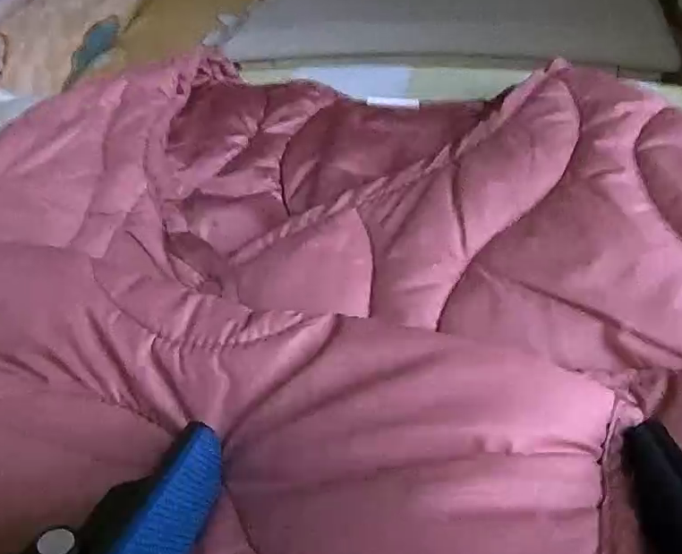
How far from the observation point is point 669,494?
0.263ft

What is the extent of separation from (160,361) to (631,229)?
0.428ft

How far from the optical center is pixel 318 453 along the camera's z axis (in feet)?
0.366

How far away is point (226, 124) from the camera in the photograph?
0.696ft

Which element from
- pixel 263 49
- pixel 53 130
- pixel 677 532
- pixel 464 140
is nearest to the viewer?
pixel 677 532

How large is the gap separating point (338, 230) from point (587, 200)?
7.3cm

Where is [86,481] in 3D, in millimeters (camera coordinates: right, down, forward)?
(-61, 46, 113)

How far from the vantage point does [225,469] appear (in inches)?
4.63

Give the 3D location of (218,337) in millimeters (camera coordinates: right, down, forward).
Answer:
(-30, 15, 134)

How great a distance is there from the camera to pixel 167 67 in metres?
0.238

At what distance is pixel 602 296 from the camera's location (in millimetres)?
128

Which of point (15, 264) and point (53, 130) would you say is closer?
point (15, 264)

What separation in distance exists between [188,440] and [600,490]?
83mm

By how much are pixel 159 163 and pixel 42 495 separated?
0.432ft

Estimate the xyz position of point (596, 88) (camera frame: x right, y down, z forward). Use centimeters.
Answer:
(9.0, -6.9, 17.6)

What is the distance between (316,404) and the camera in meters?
0.119

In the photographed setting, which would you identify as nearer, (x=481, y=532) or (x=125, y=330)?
(x=481, y=532)

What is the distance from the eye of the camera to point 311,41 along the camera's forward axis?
0.604m

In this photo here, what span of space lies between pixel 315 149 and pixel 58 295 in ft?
0.331

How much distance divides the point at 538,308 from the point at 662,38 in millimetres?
556

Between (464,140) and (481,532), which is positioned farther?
(464,140)

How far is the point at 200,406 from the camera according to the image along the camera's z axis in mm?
126

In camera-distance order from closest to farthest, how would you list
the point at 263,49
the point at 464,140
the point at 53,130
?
the point at 464,140 < the point at 53,130 < the point at 263,49
